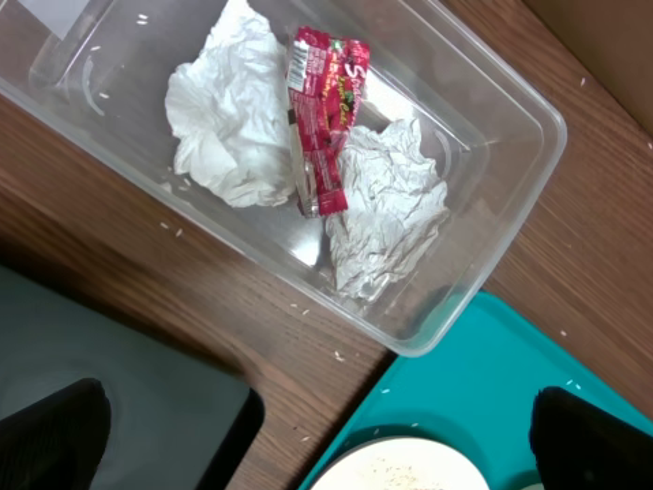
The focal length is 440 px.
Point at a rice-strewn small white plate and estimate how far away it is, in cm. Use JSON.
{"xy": [400, 463], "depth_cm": 39.1}
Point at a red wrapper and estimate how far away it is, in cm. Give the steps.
Location: (327, 70)
Endpoints: (305, 214), (332, 38)
Size in pixels = sqrt((332 - 305)**2 + (214 - 38)**2) = 178 px
True size ~ 13.3 cm
Distance from the camera = focal length * true size / size in pixels = 440 * 13.3 / 178 = 32.9 cm
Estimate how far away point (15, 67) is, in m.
0.272
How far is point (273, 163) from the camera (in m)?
0.328
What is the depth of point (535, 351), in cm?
41.3
